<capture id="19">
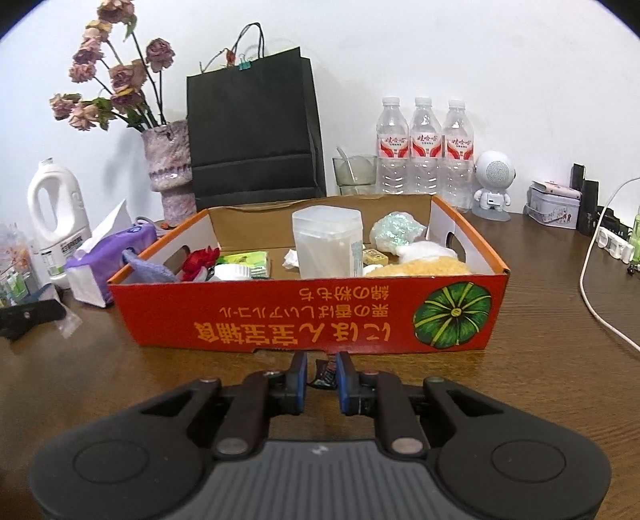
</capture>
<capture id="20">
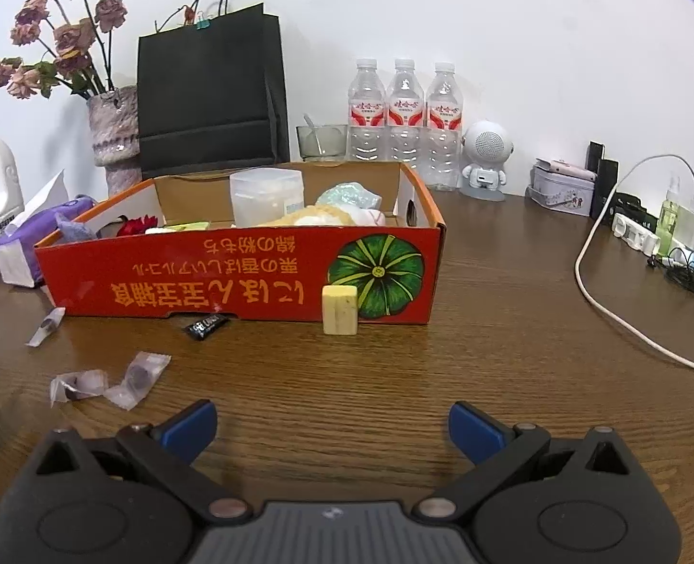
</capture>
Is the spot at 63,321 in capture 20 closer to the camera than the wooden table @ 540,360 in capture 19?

No.

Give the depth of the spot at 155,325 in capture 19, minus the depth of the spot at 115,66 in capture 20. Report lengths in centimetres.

-32.4 cm.

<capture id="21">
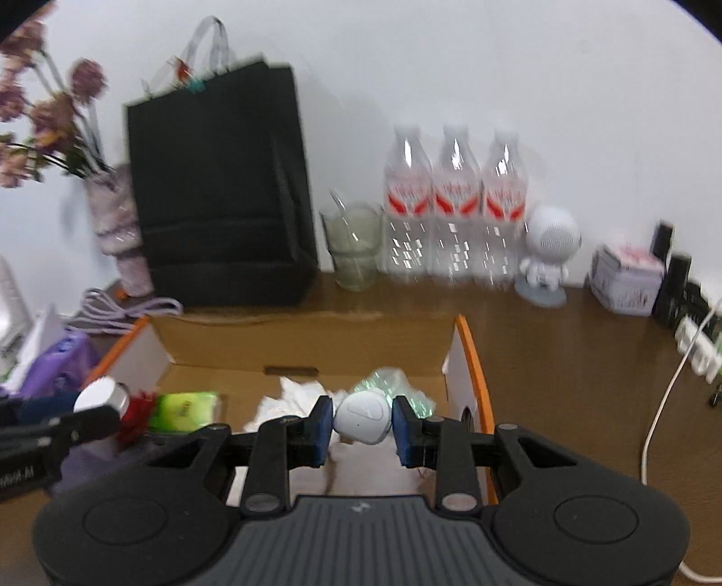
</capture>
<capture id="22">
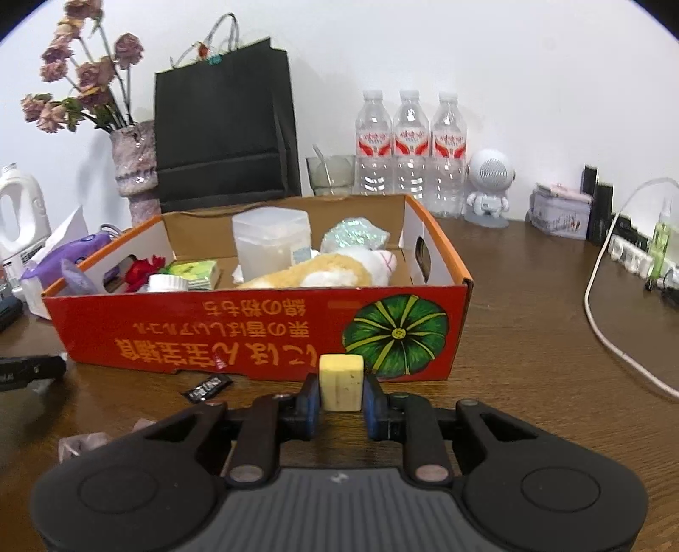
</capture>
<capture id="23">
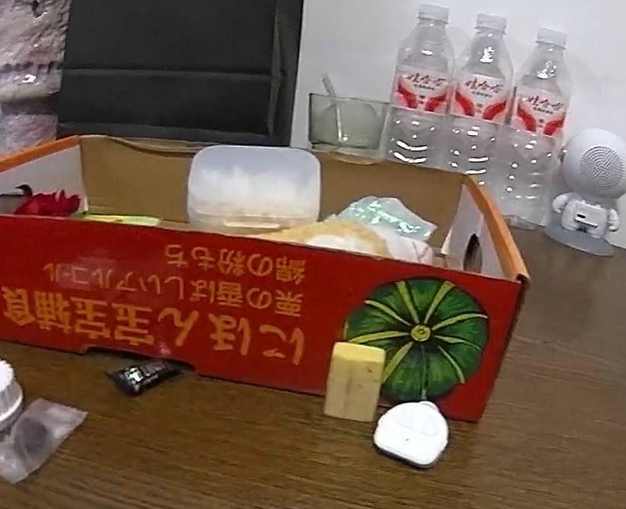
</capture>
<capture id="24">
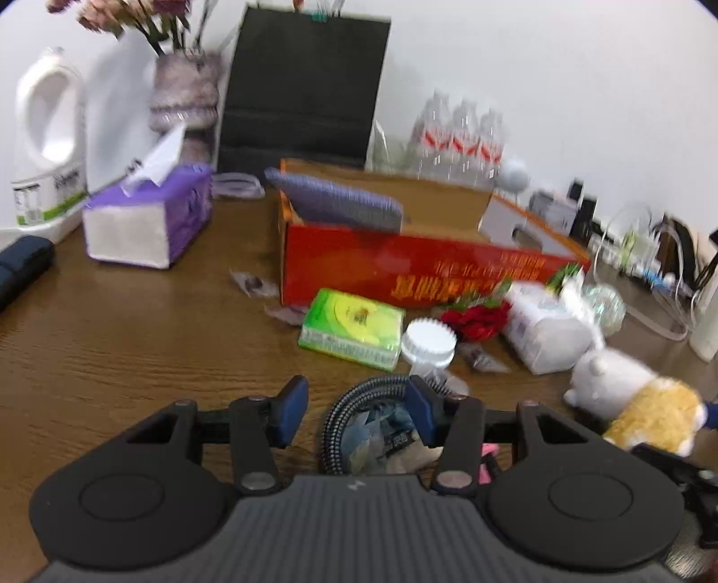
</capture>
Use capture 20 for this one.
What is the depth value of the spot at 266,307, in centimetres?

23.6 cm.

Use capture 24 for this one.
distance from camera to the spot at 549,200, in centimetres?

66.9 cm.

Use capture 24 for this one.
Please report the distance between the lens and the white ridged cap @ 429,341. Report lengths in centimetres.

22.9 cm.

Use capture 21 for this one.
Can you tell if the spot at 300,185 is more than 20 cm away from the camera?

Yes.

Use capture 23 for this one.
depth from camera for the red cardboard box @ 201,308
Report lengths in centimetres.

24.0 cm.

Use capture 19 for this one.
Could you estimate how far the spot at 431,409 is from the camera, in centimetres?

7.8 cm.

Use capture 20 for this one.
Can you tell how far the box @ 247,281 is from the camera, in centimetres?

22.5 cm.

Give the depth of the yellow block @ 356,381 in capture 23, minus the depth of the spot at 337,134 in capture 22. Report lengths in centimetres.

-29.2 cm.

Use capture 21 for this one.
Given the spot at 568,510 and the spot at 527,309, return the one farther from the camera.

The spot at 527,309.

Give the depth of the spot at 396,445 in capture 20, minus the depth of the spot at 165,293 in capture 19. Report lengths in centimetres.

-5.5 cm.

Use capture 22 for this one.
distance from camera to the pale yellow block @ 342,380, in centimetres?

12.1 cm.

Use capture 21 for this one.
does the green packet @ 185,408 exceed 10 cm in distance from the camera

Yes.

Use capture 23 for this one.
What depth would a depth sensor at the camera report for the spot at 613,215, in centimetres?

57.1 cm.

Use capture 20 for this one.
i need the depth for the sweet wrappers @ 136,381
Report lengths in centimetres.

17.8 cm.

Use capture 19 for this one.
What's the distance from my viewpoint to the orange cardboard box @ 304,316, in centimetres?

20.7 cm.

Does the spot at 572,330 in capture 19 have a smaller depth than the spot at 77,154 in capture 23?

Yes.

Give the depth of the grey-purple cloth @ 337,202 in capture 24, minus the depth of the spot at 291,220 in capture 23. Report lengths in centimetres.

-6.0 cm.

